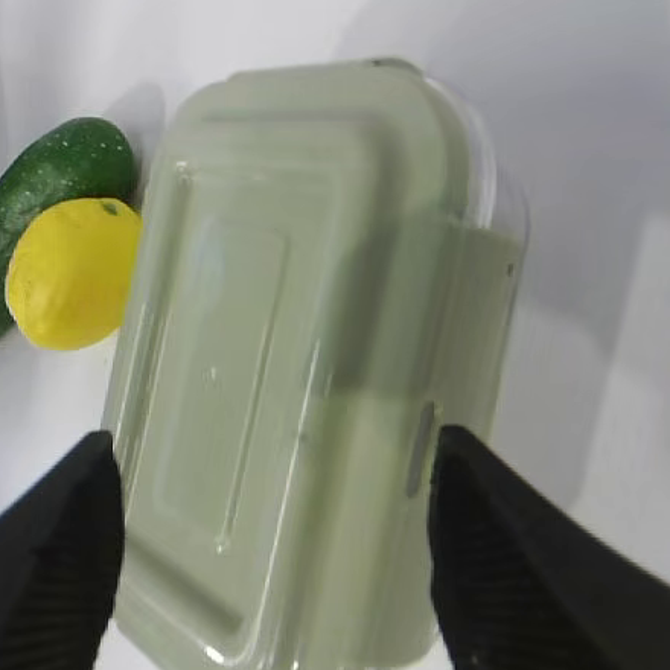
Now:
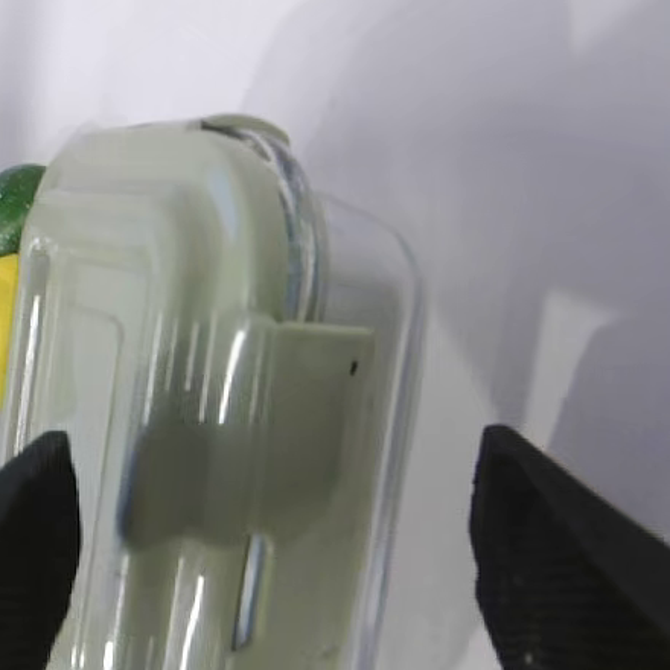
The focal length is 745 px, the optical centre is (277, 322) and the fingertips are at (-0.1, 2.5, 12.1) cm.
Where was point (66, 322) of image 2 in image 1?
[213, 238]
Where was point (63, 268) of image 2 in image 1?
[211, 189]
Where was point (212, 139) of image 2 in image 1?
[397, 73]
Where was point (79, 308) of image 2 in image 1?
[232, 224]
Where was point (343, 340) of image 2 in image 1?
[506, 243]
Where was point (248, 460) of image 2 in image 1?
[434, 335]
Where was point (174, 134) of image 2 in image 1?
[353, 72]
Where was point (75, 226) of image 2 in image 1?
[233, 151]
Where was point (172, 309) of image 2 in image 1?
[361, 216]
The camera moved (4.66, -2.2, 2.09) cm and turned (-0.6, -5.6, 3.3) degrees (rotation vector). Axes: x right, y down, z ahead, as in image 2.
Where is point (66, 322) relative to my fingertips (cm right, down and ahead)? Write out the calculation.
In image 1: (213, 238)
Lens distortion: small
Without the rotation = (213, 238) rotated by (0.6, 5.6, -3.3) degrees = (281, 232)
Disparity in x = 281 − 66 = 215 px
Pixels from centre = 281 − 277 = 4 px
Depth = (focal length × move right − pixels from centre × move ahead) ÷ disparity = (745 × 4.66 − 4 × 2.09) ÷ 215 = (3471.7 − 8.36) ÷ 215 = 3463.34 ÷ 215 = 16.1 cm
Right of the camera = (x − centre x) × depth ÷ focal length = (66 − 277) × 16.1 ÷ 745 = -4.6 cm
Down from the camera = (y − centre y) × depth ÷ focal length = (322 − 322) × 16.1 ÷ 745 = 0.0 cm
From the fingertips = (right, down, depth) − fingertips = (-4.6, 0.0, 16.1) − (-0.1, 2.5, 12.1) = (-4.5, -2.5, 4.0) cm
If I closed now, would that point be between the fingertips? no
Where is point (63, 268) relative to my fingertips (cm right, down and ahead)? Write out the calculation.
In image 1: (211, 189)
Lens distortion: small
Without the rotation = (211, 189) rotated by (0.6, 5.6, -3.3) degrees = (276, 183)
Disparity in x = 276 − 63 = 213 px
Pixels from centre = 276 − 277 = -1 px
Depth = (focal length × move right − pixels from centre × move ahead) ÷ disparity = (745 × 4.66 − (-1) × 2.09) ÷ 213 = (3471.7 − (-2.09)) ÷ 213 = 3473.79 ÷ 213 = 16.3 cm
Right of the camera = (x − centre x) × depth ÷ focal length = (63 − 277) × 16.3 ÷ 745 = -4.7 cm
Down from the camera = (y − centre y) × depth ÷ focal length = (268 − 322) × 16.3 ÷ 745 = -1.2 cm
From the fingertips = (right, down, depth) − fingertips = (-4.7, -1.2, 16.3) − (-0.1, 2.5, 12.1) = (-4.6, -3.7, 4.2) cm
If I closed now, would that point be between the fingertips? no
